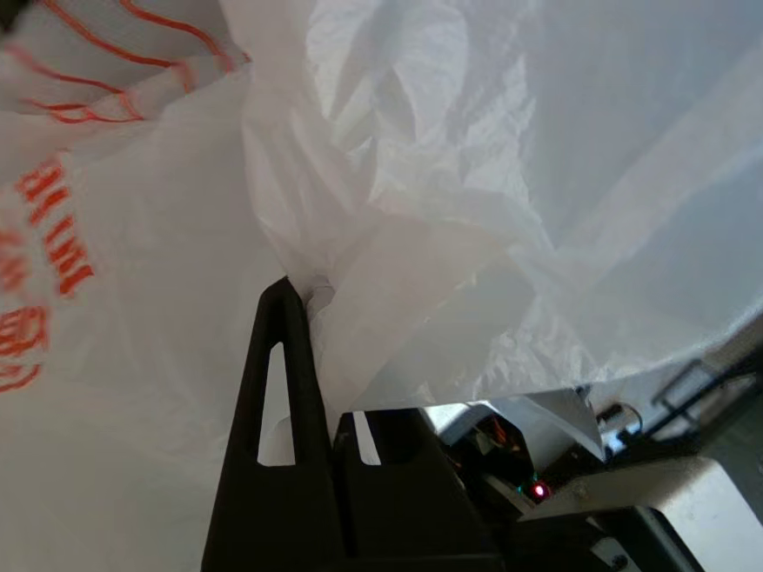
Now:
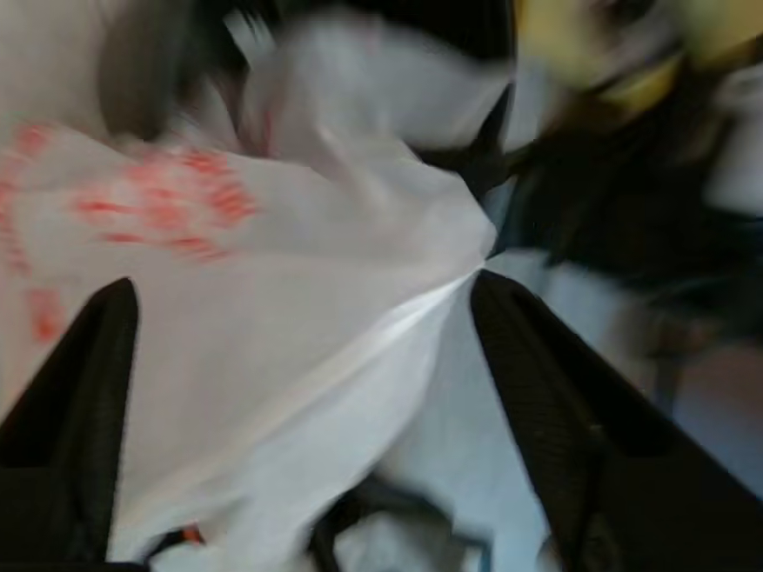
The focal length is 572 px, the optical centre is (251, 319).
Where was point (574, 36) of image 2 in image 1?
out of view
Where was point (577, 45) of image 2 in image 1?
out of view
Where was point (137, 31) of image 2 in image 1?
out of view
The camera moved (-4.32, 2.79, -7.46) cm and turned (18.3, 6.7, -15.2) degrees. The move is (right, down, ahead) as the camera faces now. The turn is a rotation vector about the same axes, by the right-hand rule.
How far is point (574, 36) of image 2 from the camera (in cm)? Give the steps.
Same point in image 1: out of view, so can't triangulate
Estimated depth ≈ 67.0 cm
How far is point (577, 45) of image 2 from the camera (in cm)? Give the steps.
Same point in image 1: out of view, so can't triangulate
Estimated depth ≈ 67.9 cm
